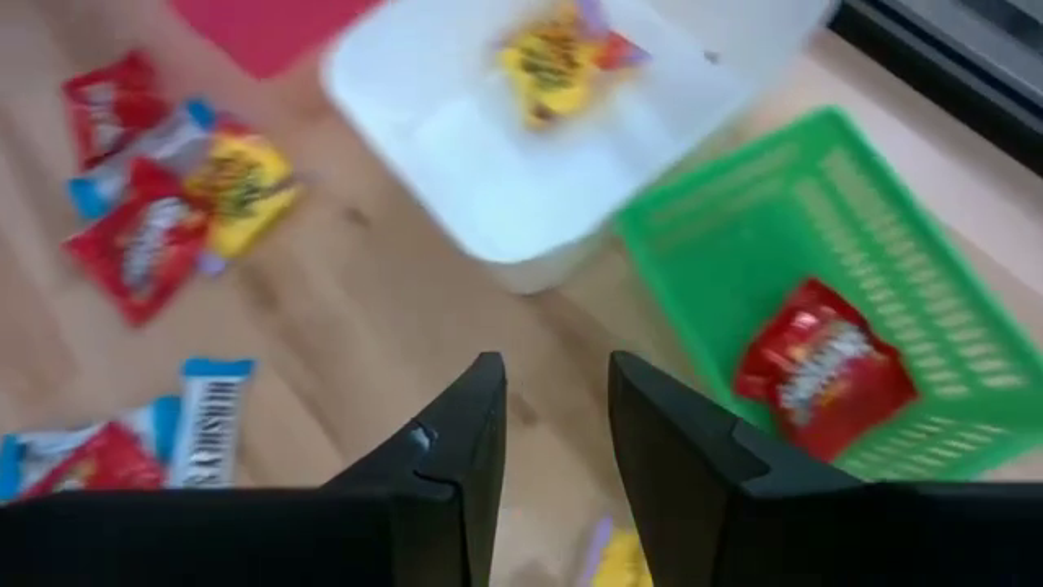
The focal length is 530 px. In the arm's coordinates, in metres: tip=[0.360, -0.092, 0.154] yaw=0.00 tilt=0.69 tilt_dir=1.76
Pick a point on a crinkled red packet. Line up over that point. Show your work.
Crinkled red packet: pixel (820, 367)
Going straight down, the gripper lands at: (590, 429)
Error right in the image ~ 0.104 m
Error up in the image ~ 0.025 m
Image right, in the arm's axes = (cos(yaw), sin(yaw)) = (cos(0.00), sin(0.00)) = (1.000, 0.000)
Image up, in the arm's axes = (-sin(yaw), cos(yaw)) = (0.000, 1.000)
Move = error right * image right + error up * image up = 0.104 * (1.000, 0.000) + 0.025 * (0.000, 1.000) = (0.104, 0.025) m
Target = tip + move = (0.360, -0.092) + (0.104, 0.025) = (0.464, -0.067) m
Length of the move = sqrt(0.104**2 + 0.025**2) = 0.107 m
Lined up to begin with (within 0.02 m)? 0.107 >= 0.02, so no
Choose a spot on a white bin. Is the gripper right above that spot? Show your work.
White bin: pixel (519, 188)
Going straight down, the gripper lands at: (590, 429)
Error right in the image ~ -0.034 m
Error up in the image ~ 0.128 m
Image right, in the arm's axes = (cos(yaw), sin(yaw)) = (cos(0.00), sin(0.00)) = (1.000, 0.000)
Image up, in the arm's axes = (-sin(yaw), cos(yaw)) = (0.000, 1.000)
Move = error right * image right + error up * image up = -0.034 * (1.000, 0.000) + 0.128 * (0.000, 1.000) = (-0.034, 0.128) m
Target = tip + move = (0.360, -0.092) + (-0.034, 0.128) = (0.326, 0.036) m
Length of the move = sqrt((-0.034)**2 + 0.128**2) = 0.132 m
Lined up (within 0.02 m)? 0.132 >= 0.02, so no
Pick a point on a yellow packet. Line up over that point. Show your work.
Yellow packet: pixel (245, 180)
Going straight down, the gripper lands at: (590, 429)
Error right in the image ~ -0.187 m
Error up in the image ~ 0.135 m
Image right, in the arm's axes = (cos(yaw), sin(yaw)) = (cos(0.00), sin(0.00)) = (1.000, 0.000)
Image up, in the arm's axes = (-sin(yaw), cos(yaw)) = (0.000, 1.000)
Move = error right * image right + error up * image up = -0.187 * (1.000, 0.000) + 0.135 * (0.000, 1.000) = (-0.187, 0.135) m
Target = tip + move = (0.360, -0.092) + (-0.187, 0.135) = (0.173, 0.043) m
Length of the move = sqrt((-0.187)**2 + 0.135**2) = 0.231 m
Lined up to begin with (within 0.02 m)? 0.231 >= 0.02, so no
